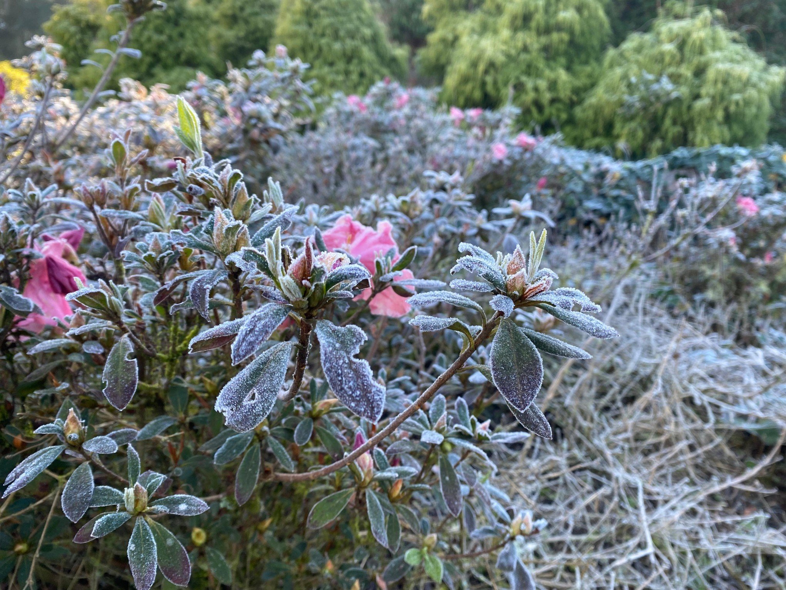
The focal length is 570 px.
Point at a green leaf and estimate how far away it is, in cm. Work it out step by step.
Location: (516, 365)
Opposite edges: (504, 319), (525, 409)
Span in the image = √((525 - 504)² + (409 - 319)²) = 92 px
True span ≈ 3.0 cm
Depth = focal length × true span / span in the image = 570 × 3.0 / 92 = 18.6 cm
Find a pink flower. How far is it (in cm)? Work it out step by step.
Location: (52, 280)
Opposite edges: (36, 331), (68, 231)
Span in the image = √((68 - 36)² + (331 - 231)²) = 105 px
True span ≈ 5.6 cm
Depth = focal length × true span / span in the image = 570 × 5.6 / 105 = 30.4 cm
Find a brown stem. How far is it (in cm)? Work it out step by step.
Location: (399, 417)
Opposite edges: (275, 480), (501, 315)
Span in the image = √((501 - 275)² + (480 - 315)²) = 280 px
True span ≈ 10.4 cm
Depth = focal length × true span / span in the image = 570 × 10.4 / 280 = 21.2 cm
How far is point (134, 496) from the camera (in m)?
0.225
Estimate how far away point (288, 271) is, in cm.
19.1
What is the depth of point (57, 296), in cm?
30.7
